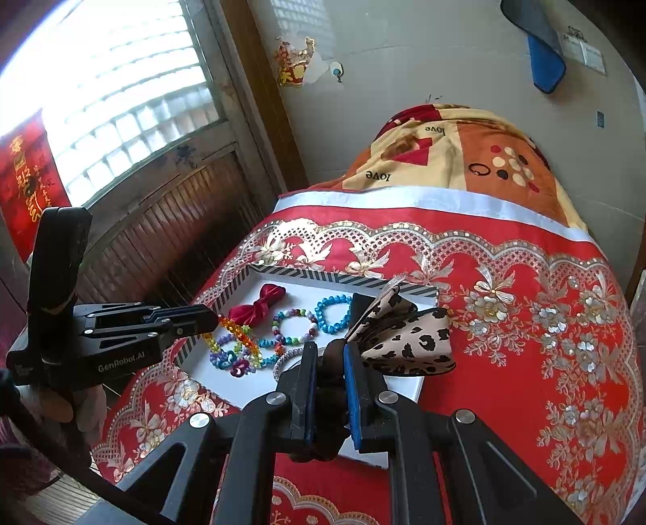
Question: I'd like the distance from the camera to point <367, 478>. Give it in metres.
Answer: 0.192

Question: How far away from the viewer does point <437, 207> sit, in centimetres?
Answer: 39.1

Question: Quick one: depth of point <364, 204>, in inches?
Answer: 18.3

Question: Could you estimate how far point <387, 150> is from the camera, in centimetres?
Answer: 50.6

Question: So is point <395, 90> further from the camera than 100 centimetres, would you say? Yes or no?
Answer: No

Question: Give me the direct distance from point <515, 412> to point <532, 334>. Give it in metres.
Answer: 0.112

